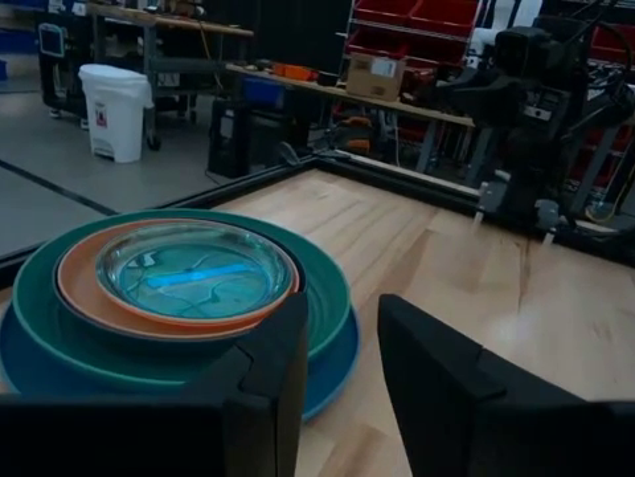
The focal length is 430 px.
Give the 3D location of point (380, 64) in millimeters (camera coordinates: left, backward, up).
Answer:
(-390, -2685, 1085)

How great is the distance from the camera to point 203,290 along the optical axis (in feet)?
1.153

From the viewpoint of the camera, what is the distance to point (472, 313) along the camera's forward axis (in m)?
0.449

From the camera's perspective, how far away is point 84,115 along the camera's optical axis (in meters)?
3.805

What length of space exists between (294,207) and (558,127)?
39.4 centimetres

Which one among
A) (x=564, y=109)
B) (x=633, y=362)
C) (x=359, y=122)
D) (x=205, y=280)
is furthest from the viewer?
(x=359, y=122)

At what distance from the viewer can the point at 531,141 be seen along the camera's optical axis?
64.3 centimetres

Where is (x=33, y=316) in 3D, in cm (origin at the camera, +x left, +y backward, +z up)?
(18.4, -27.2, -5.0)

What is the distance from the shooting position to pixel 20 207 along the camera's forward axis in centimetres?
231.4

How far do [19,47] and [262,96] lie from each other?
12.567 feet

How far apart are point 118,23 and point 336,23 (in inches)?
71.51

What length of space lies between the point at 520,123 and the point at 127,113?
126.19 inches

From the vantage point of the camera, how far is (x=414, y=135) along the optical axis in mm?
3600

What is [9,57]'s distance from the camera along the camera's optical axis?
5016 millimetres

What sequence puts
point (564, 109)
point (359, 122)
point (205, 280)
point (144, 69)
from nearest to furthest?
1. point (205, 280)
2. point (564, 109)
3. point (359, 122)
4. point (144, 69)

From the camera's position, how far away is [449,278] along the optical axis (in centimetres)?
50.9

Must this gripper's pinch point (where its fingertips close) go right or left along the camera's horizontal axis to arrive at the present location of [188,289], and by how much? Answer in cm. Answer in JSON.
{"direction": "left", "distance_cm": 11.4}

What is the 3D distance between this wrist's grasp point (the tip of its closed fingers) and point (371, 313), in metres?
0.310

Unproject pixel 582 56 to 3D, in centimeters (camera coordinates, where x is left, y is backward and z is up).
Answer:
(-34.8, -56.5, 23.9)

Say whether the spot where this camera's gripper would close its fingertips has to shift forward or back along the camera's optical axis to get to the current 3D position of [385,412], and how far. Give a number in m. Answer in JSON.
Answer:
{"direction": "forward", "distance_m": 0.194}

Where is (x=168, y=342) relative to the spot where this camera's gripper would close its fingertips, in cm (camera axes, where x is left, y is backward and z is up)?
(10.3, -15.9, -4.6)

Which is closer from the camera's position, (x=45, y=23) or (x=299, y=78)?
(x=299, y=78)

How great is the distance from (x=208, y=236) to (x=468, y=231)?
0.425 metres

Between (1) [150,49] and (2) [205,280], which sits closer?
(2) [205,280]

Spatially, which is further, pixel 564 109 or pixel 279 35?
pixel 279 35

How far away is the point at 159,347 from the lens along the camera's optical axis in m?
0.269

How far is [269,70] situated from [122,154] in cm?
129.5
